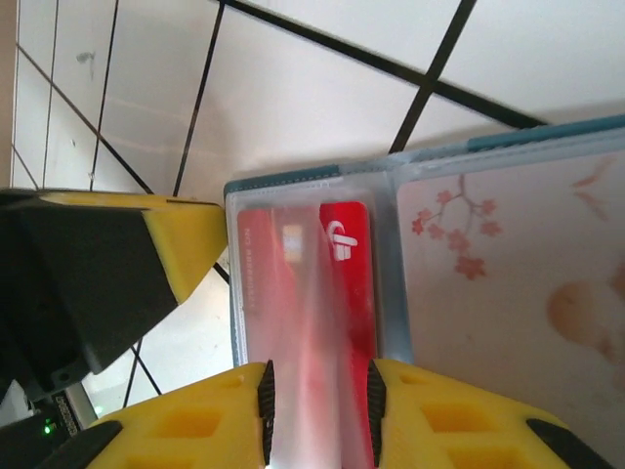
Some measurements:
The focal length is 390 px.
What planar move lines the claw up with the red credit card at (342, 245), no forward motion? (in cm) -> In the wrist camera view, aligning the jaws with the red credit card at (342, 245) takes a move of 0.6 centimeters to the right and 2.2 centimeters up.
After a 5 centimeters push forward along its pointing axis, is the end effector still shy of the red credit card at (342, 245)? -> No.
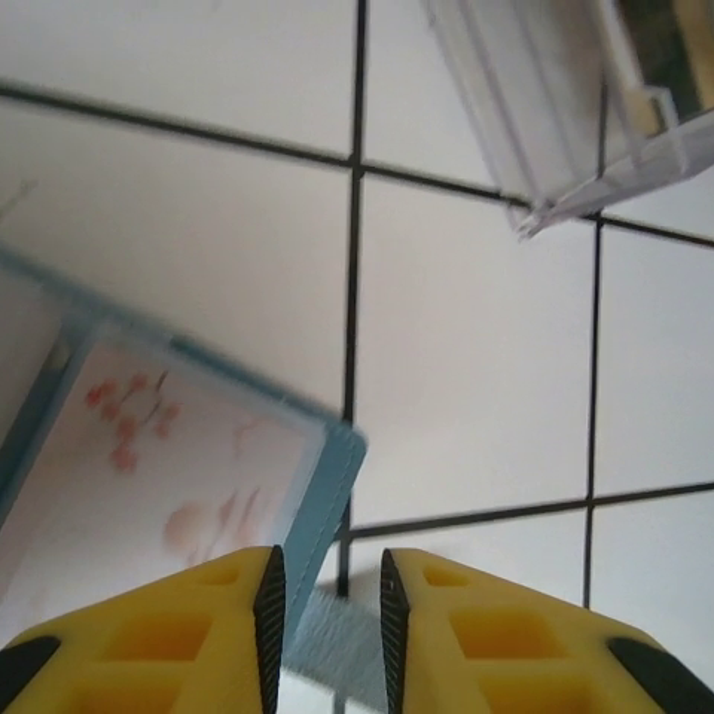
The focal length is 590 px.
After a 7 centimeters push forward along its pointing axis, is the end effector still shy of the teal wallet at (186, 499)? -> No.
